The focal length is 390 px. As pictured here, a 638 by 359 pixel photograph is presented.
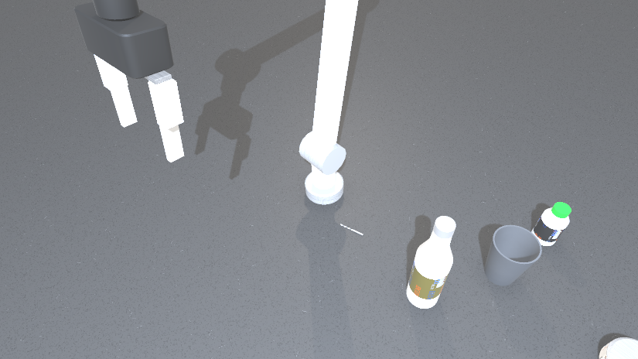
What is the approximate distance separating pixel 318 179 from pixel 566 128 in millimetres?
702

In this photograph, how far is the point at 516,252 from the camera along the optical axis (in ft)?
2.440

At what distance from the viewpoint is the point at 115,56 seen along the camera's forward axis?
1.363ft

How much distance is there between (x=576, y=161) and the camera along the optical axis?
3.137ft

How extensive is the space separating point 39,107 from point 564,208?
1465mm

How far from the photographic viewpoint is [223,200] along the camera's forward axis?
3.036ft

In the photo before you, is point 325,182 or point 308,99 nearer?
point 325,182

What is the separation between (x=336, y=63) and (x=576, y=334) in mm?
638

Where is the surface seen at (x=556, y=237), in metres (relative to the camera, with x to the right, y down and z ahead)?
(0.477, 0.116, 0.778)

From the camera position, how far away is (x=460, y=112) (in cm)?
110.2

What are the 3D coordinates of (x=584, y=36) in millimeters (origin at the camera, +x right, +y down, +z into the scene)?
(922, -496, 1343)

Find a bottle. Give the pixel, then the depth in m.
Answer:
(431, 264), 0.619 m

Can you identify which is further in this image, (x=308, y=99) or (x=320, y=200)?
(x=308, y=99)

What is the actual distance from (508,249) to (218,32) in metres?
1.271

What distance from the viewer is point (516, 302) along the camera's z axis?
2.378ft

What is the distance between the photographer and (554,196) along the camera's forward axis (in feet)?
2.907

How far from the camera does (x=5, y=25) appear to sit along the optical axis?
1.629 m

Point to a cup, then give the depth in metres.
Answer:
(514, 249), 0.745 metres

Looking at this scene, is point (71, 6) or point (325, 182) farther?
point (71, 6)
